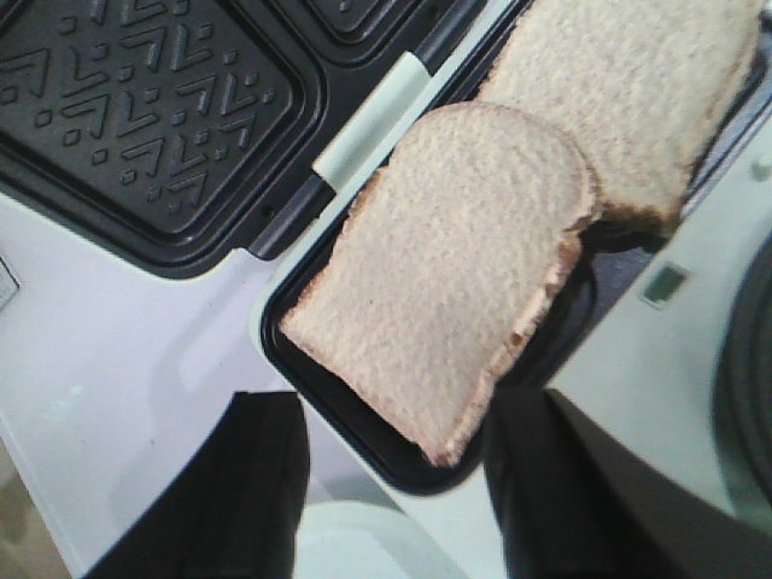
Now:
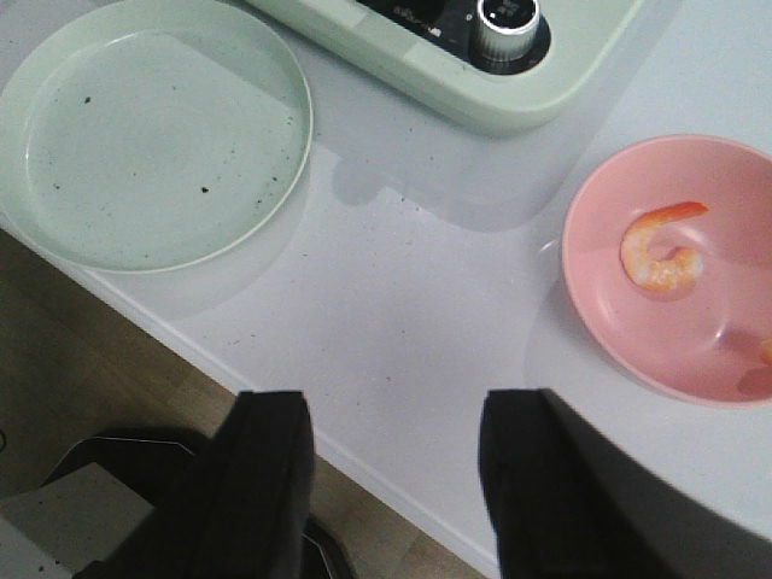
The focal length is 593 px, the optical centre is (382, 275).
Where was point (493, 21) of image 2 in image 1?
out of view
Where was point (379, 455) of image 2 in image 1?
out of view
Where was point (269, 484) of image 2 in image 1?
on the gripper
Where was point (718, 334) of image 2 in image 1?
out of view
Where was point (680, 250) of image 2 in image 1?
out of view
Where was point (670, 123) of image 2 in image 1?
out of view
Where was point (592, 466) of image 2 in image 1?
on the gripper
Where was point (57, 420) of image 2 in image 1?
out of view
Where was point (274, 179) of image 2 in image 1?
out of view
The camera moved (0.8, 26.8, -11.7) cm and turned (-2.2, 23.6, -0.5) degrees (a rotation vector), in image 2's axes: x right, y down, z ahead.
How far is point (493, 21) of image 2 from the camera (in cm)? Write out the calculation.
Match in image 1: out of view, so can't triangulate
Depth by eye ≈ 29.7 cm
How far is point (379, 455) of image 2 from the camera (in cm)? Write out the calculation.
Match in image 1: out of view, so can't triangulate
Depth by eye ≈ 31.0 cm
